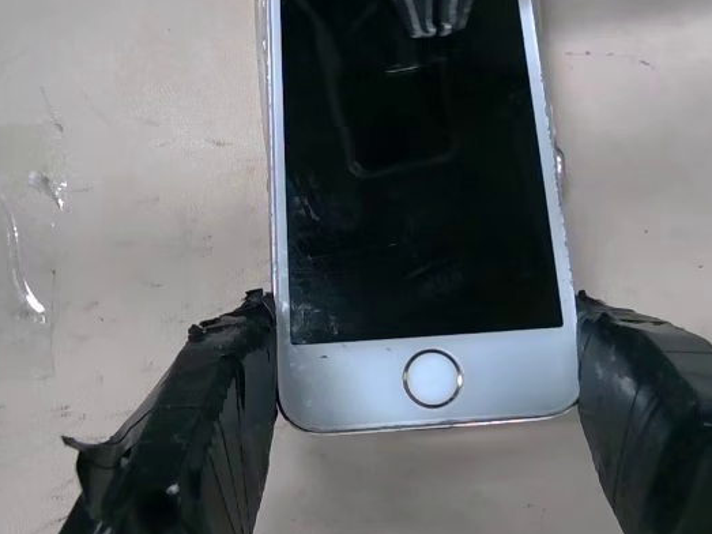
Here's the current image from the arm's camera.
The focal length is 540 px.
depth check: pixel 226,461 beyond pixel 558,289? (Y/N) N.
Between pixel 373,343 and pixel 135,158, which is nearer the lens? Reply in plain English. Pixel 373,343 sits closer.
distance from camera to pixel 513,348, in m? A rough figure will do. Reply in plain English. I'd estimate 0.09 meters.
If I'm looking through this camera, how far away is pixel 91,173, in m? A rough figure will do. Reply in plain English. The depth is 0.12 meters.
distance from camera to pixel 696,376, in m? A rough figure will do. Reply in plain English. Pixel 696,376 sits about 0.06 meters away.
